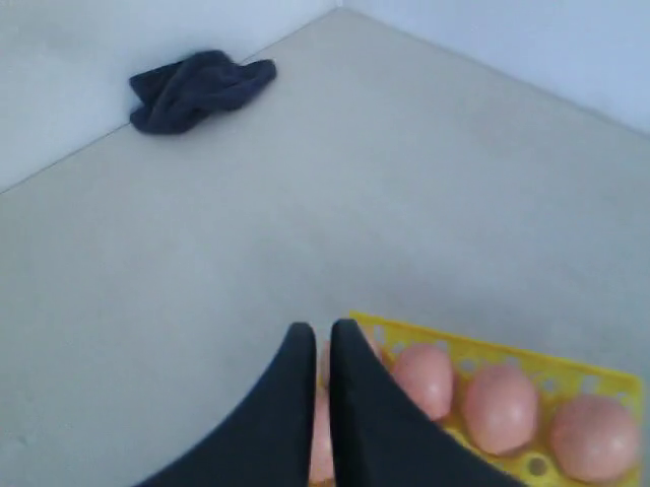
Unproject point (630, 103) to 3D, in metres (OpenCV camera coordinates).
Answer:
(0.290, -0.113, 0.479)

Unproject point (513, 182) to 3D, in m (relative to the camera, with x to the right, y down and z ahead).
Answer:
(0.184, -0.039, 0.487)

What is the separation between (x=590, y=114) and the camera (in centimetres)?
52.5

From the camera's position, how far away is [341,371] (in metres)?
0.092

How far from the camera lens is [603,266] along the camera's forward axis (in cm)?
40.4

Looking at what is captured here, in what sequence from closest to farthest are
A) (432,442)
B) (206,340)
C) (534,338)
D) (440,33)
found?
1. (432,442)
2. (534,338)
3. (206,340)
4. (440,33)

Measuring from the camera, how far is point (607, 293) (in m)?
0.388

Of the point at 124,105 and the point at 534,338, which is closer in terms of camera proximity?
the point at 534,338

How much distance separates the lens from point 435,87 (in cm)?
62.3

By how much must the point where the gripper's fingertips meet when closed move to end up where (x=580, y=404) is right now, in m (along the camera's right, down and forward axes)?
(0.142, 0.068, 0.158)

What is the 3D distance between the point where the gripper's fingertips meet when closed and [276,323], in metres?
0.325

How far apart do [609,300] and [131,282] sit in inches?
17.00

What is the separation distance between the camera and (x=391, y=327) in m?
0.382

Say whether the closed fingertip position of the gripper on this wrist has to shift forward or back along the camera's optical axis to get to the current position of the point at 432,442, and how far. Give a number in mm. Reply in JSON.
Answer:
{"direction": "back", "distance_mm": 50}

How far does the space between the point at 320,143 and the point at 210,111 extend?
18.3 cm

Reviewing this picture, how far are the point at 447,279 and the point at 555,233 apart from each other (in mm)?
102

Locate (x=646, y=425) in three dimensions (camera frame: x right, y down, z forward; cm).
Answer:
(20.7, 13.0, 32.2)

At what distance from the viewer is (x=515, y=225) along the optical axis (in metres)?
0.451

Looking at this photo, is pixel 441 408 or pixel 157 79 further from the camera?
pixel 157 79

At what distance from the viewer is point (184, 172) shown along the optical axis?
0.623 m

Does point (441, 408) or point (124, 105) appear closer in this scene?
point (441, 408)

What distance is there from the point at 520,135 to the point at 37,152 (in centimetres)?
61.5

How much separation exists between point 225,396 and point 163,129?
406 mm

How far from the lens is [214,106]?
2.184 feet

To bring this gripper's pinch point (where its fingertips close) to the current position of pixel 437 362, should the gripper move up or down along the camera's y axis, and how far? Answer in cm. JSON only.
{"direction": "down", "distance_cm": 5.4}

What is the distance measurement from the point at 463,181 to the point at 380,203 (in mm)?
86

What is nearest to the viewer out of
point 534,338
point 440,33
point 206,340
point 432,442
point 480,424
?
point 432,442
